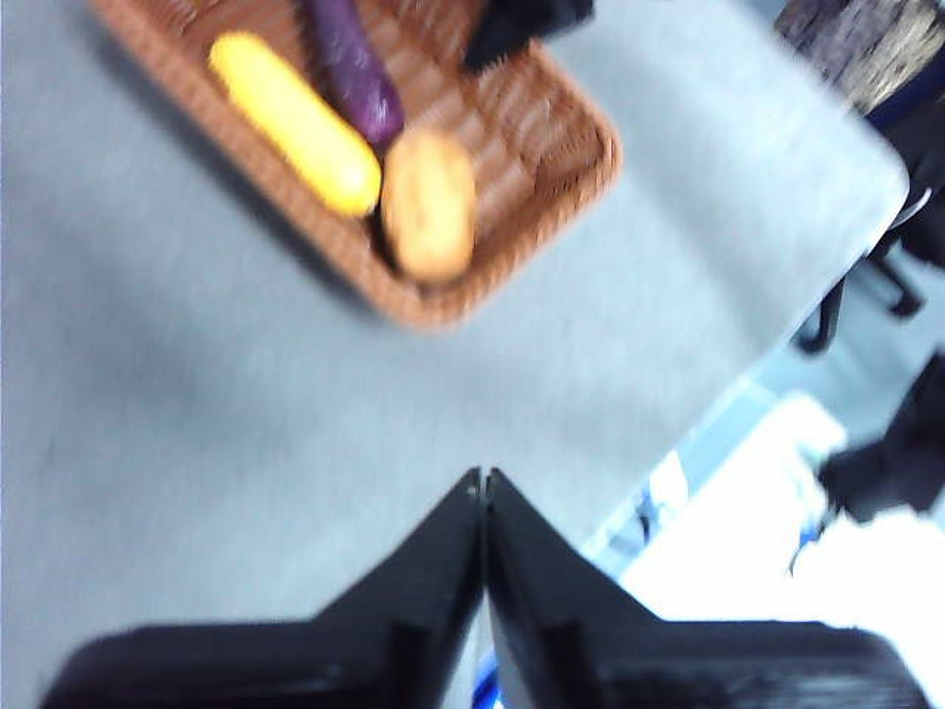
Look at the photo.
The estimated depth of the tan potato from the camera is 0.422 m.
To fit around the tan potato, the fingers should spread 0.060 m.
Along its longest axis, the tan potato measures 0.100 m.
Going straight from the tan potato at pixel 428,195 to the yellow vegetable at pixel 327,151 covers 0.068 m.
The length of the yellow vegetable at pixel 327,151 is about 0.146 m.
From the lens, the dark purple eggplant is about 0.456 m away.
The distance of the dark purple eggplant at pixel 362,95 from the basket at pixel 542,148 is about 0.136 m.
